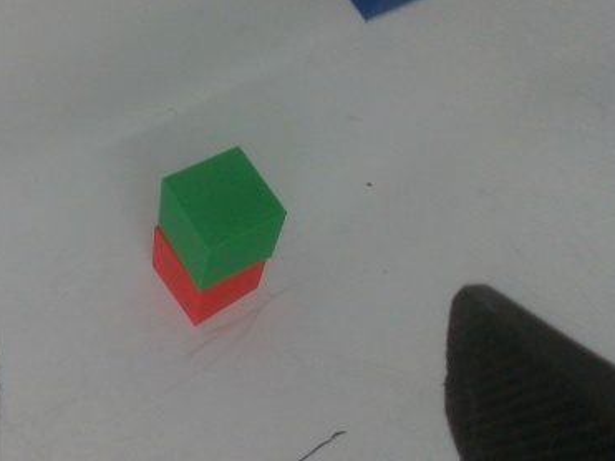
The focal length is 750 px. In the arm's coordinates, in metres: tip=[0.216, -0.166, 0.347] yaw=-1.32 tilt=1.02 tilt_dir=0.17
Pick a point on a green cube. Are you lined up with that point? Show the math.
Green cube: pixel (221, 206)
Going straight down, the gripper lands: below the image
Offset right in the image ~ 0.029 m
Offset up in the image ~ 0.170 m
Image right, in the arm's axes = (cos(yaw), sin(yaw)) = (cos(-1.32), sin(-1.32)) = (0.248, -0.969)
Image up, in the arm's axes = (-sin(yaw), cos(yaw)) = (0.969, 0.248)
Move = offset right * image right + offset up * image up = 0.029 * (0.248, -0.969) + 0.170 * (0.969, 0.248) = (0.172, 0.014) m
Goal = tip + move = (0.216, -0.166) + (0.172, 0.014) = (0.388, -0.152) m
Length of the move = sqrt(0.172**2 + 0.014**2) = 0.173 m
Lined up (within 0.02 m)? 0.173 >= 0.02, so no
